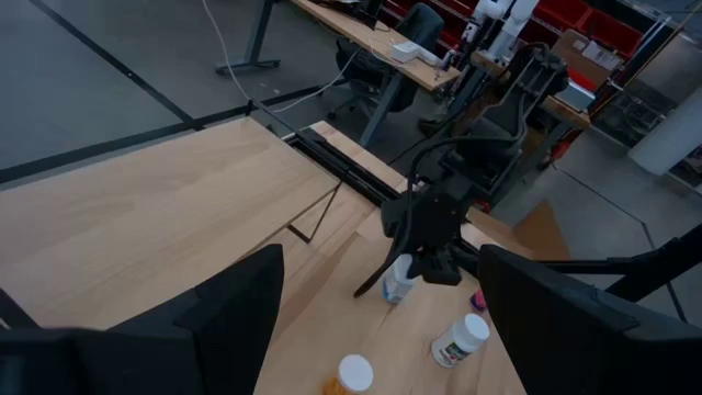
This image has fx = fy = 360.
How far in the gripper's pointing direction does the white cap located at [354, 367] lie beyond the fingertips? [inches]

About 9.7 inches

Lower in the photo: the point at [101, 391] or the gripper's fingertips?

The point at [101, 391]

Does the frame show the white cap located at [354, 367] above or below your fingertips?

Below

